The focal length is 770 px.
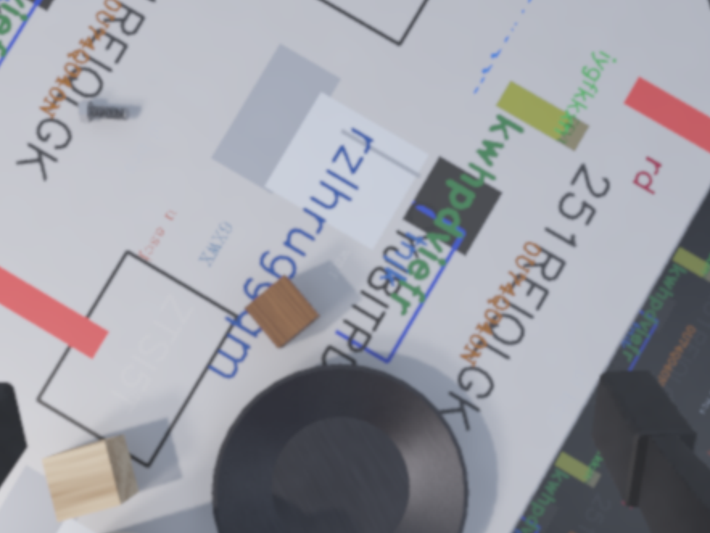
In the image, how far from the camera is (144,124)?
18.97 inches

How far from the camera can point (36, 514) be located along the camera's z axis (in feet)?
1.51

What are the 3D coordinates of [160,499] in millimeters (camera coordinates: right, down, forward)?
(-118, 141, 460)

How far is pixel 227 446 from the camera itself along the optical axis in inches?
17.37

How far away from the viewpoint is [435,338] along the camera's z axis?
0.47 metres

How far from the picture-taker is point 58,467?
0.43m

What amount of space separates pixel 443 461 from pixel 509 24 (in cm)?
27.1

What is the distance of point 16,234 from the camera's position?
0.48 m

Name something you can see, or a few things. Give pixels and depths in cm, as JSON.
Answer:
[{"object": "cube", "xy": [90, 477], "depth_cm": 42.5}, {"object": "plate", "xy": [340, 493], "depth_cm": 45.6}, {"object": "bolt", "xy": [100, 111], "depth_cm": 47.3}, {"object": "block", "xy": [282, 311], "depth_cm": 44.0}]

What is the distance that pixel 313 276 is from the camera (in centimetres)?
47.3

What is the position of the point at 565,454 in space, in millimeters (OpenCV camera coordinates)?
(302, 270, 1092)

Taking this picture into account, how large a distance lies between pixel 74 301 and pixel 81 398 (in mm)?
59

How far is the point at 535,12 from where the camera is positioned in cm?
48.8

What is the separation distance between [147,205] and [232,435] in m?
0.15

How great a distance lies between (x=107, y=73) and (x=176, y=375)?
193mm
